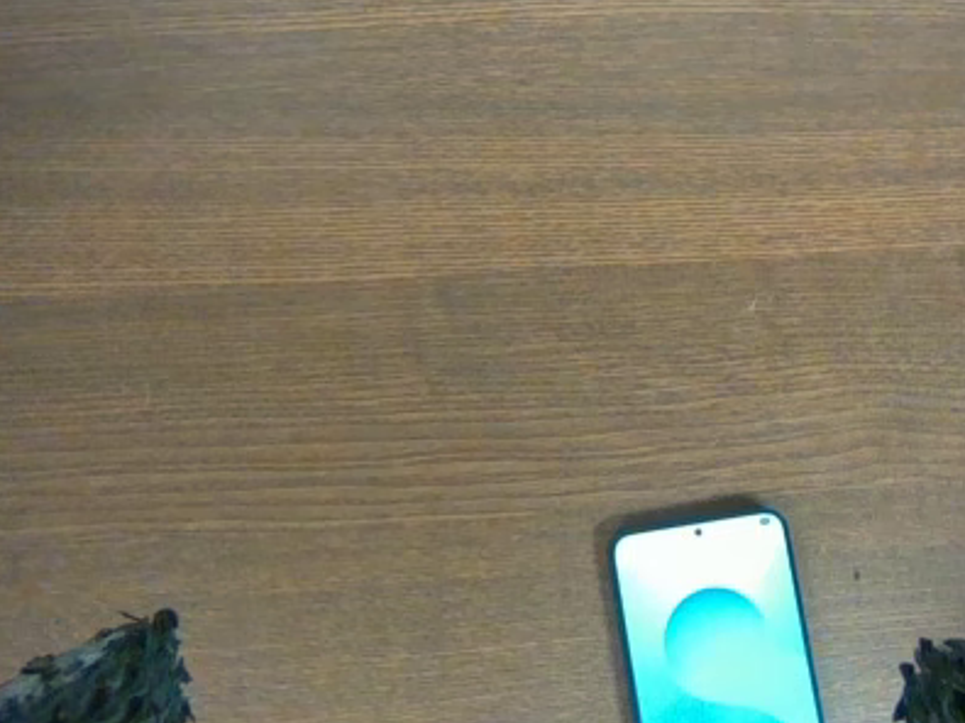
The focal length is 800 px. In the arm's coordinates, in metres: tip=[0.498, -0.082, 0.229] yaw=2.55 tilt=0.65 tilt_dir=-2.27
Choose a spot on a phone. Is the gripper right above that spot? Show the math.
Phone: pixel (726, 682)
Where the gripper would land: (511, 586)
Offset right in the picture ≈ 0.088 m
Offset up in the picture ≈ -0.037 m
Picture right, in the arm's axes = (cos(yaw), sin(yaw)) = (cos(2.55), sin(2.55)) = (-0.830, 0.558)
Picture up, in the arm's axes = (-sin(yaw), cos(yaw)) = (-0.558, -0.830)
Move = offset right · picture right + offset up · picture up = 0.088 · (-0.830, 0.558) + (-0.037) · (-0.558, -0.830) = (-0.052, 0.080) m
Target = tip + move = (0.498, -0.082) + (-0.052, 0.080) = (0.446, -0.002) m
Distance to move = √((-0.052)² + 0.080²) = 0.095 m
Lined up (within 0.02 m)? 0.095 ≥ 0.02, so no
